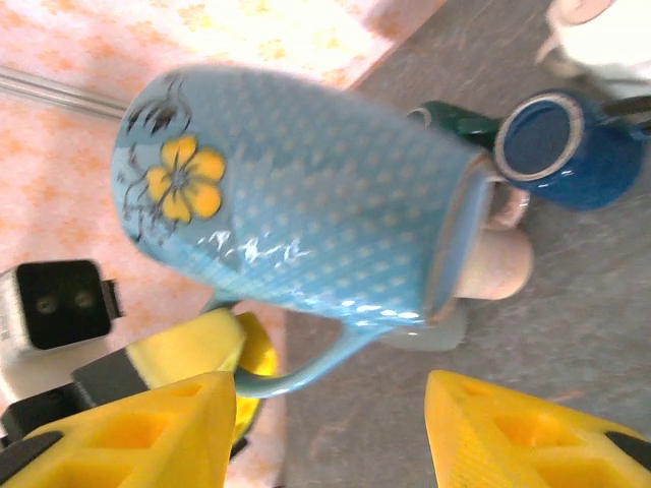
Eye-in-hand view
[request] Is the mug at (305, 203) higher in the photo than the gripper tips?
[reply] Yes.
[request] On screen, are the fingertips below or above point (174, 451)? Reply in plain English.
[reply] In the picture, the fingertips are above point (174, 451).
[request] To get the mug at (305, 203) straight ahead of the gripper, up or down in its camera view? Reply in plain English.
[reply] In this camera frame, the fingers aim at the mug at (305, 203) once they move up.
